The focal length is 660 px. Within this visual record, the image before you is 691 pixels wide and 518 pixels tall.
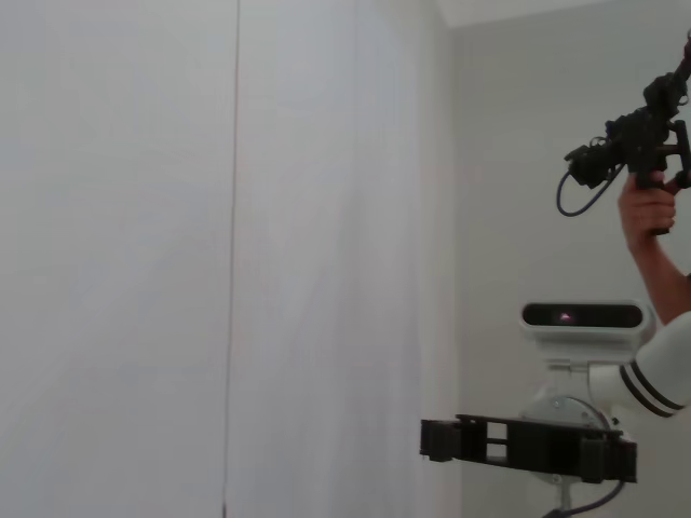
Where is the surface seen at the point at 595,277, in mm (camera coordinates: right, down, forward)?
(618, 38, 1592)

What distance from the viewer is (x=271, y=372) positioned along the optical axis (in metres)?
0.777

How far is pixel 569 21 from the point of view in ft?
5.581

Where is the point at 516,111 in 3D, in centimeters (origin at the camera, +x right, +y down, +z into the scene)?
(45.9, -38.8, 170.5)

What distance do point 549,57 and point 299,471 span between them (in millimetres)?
1315

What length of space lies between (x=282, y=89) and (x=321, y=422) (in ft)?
1.465

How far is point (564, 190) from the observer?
5.383 feet

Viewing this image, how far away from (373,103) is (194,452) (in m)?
0.737

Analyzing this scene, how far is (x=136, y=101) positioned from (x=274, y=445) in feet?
1.369

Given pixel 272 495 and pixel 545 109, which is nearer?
pixel 272 495

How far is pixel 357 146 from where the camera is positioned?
1.086 meters

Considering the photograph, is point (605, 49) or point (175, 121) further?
point (605, 49)

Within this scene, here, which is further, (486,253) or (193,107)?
(486,253)

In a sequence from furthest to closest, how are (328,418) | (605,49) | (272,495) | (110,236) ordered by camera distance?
(605,49) → (328,418) → (272,495) → (110,236)

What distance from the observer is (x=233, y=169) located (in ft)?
2.389

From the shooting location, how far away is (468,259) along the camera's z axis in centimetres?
168.6

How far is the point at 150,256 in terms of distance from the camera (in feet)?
1.934

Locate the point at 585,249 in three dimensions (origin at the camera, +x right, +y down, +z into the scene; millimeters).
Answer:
(600, -30, 1607)

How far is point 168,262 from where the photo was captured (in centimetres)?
61.3

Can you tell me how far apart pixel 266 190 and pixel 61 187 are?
0.315m

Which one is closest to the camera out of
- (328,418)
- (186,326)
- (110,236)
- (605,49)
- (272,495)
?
(110,236)

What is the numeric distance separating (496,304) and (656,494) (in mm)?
549

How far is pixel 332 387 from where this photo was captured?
0.931m
